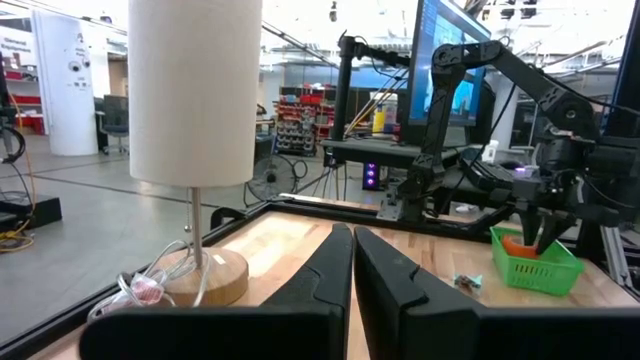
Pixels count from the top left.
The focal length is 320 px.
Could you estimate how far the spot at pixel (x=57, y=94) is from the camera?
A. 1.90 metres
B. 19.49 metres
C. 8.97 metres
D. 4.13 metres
D.
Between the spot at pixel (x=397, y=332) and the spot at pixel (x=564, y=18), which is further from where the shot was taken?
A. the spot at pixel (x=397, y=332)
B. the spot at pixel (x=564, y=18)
B.
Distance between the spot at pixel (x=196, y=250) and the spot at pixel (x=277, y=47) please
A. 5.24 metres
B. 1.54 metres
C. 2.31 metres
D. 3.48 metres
A.
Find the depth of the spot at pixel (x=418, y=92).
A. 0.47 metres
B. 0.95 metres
B.
